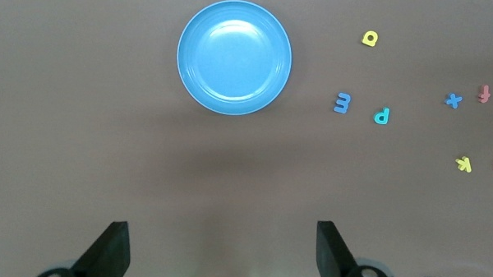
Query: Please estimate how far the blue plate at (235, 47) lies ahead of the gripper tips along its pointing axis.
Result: Still 0.414 m.
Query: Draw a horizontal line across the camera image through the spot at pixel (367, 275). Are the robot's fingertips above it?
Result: Yes.
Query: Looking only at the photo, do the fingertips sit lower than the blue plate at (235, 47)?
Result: Yes.
